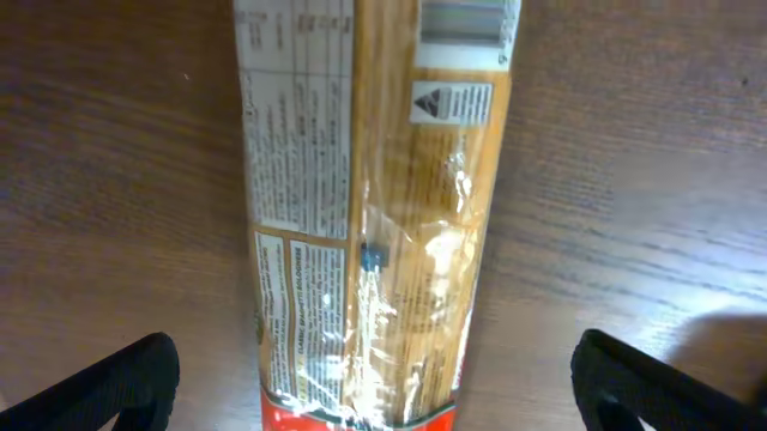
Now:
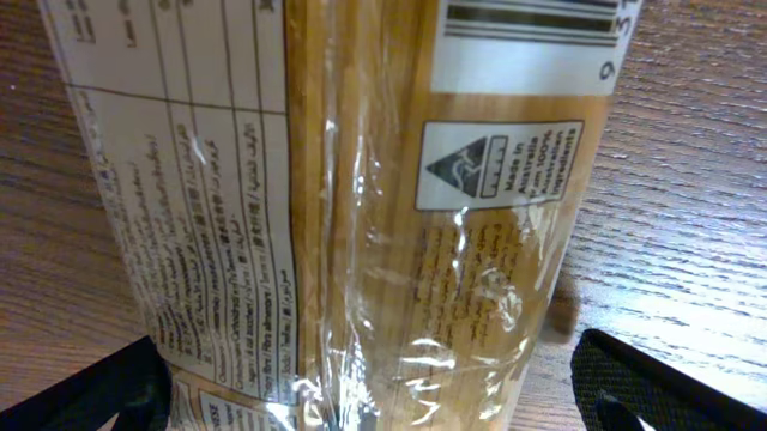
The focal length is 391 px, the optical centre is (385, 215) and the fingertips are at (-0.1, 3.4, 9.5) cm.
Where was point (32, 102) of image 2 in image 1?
[202, 89]
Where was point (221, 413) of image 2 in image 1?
[302, 252]
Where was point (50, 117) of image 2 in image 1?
[210, 99]
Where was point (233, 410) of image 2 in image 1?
[309, 248]
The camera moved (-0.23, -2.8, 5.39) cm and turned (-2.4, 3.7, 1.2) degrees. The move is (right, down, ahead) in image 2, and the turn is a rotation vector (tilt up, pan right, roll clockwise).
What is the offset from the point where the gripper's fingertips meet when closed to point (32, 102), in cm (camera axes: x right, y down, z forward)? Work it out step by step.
Match in image 1: (202, 89)
Lens distortion: small
Corrected for the turn = (202, 89) rotated by (2.4, -3.7, -1.2) degrees = (164, 70)
Disparity in x = 164 - 32 = 132 px
Pixels from centre = 164 - 385 = -221 px
Depth = (focal length * move right - pixels from centre * move ahead) / disparity = (391 * (-0.23) - (-221) * 5.39) / 132 = (-89.93 - (-1191.19)) / 132 = 1101.26 / 132 = 8.3 cm
Right of the camera = (x - centre x) * depth / focal length = (32 - 385) * 8.3 / 391 = -7.5 cm
Down from the camera = (y - centre y) * depth / focal length = (102 - 215) * 8.3 / 391 = -2.4 cm
Offset = (right, down, depth) - fingertips = (-7.5, -2.4, 8.3) - (-0.1, 3.4, 9.5) = (-7.4, -5.8, -1.2) cm
Between the fingers? no
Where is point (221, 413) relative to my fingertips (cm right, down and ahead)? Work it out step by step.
Match in image 1: (302, 252)
Lens distortion: small
Corrected for the turn = (302, 252) rotated by (2.4, -3.7, -1.2) degrees = (276, 238)
Disparity in y = 238 - 413 = -175 px
Pixels from centre = 238 - 215 = 23 px
Depth = (focal length * move down - pixels from centre * move ahead) / disparity = (391 * (-2.8) - 23 * 5.39) / (-175) = (-1094.8 - 123.97) / (-175) = -1218.77 / (-175) = 7.0 cm
Right of the camera = (x - centre x) * depth / focal length = (221 - 385) * 7.0 / 391 = -2.9 cm
Down from the camera = (y - centre y) * depth / focal length = (413 - 215) * 7.0 / 391 = 3.5 cm
Offset = (right, down, depth) - fingertips = (-2.9, 3.5, 7.0) - (-0.1, 3.4, 9.5) = (-2.8, 0.1, -2.5) cm
Between the fingers? maybe
